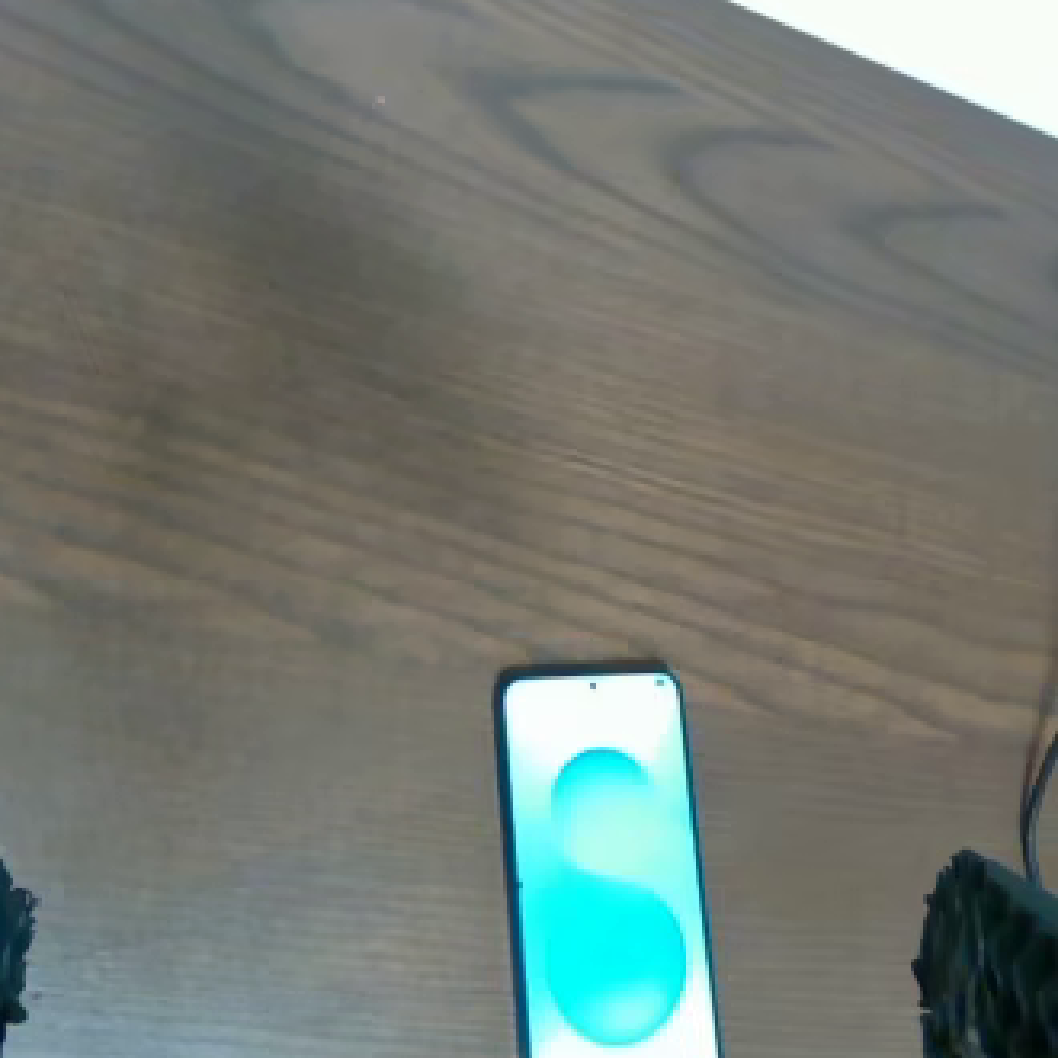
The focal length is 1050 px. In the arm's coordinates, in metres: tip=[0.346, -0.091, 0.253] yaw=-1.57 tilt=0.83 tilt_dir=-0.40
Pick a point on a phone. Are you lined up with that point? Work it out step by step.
Phone: at (620, 1049)
Where the gripper would land, going straight down: (156, 867)
Error right in the picture ≈ 0.159 m
Error up in the picture ≈ -0.060 m
Picture right, in the arm's axes = (cos(yaw), sin(yaw)) = (cos(-1.57), sin(-1.57)) = (0.001, -1.000)
Picture up, in the arm's axes = (-sin(yaw), cos(yaw)) = (1.000, 0.001)
Move = error right × picture right + error up × picture up = 0.159 × (0.001, -1.000) + (-0.060) × (1.000, 0.001) = (-0.060, -0.159) m
New position = tip + move = (0.346, -0.091) + (-0.060, -0.159) = (0.286, -0.250) m
Distance to move = √((-0.060)² + (-0.159)²) = 0.170 m
Lined up (within 0.02 m)? 0.170 ≥ 0.02, so no
